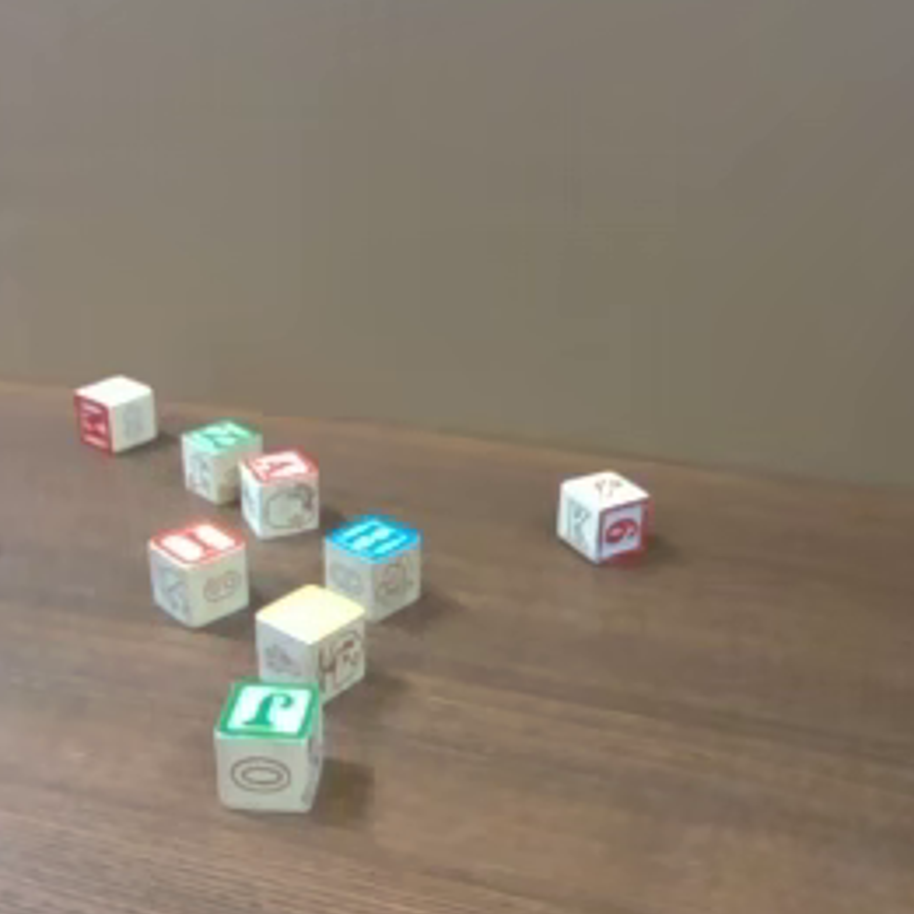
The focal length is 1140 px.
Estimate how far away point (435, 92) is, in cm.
57.8
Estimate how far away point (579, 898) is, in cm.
33.7
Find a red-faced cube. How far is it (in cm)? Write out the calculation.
Pixel: (600, 502)
Opposite edges: (604, 474), (604, 562)
Apparent span = 562 - 474 = 88 px
Actual span ≈ 4.0 cm
Distance = focal length * actual span / apparent span = 1140 * 4.0 / 88 = 51.8 cm
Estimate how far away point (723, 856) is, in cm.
35.6
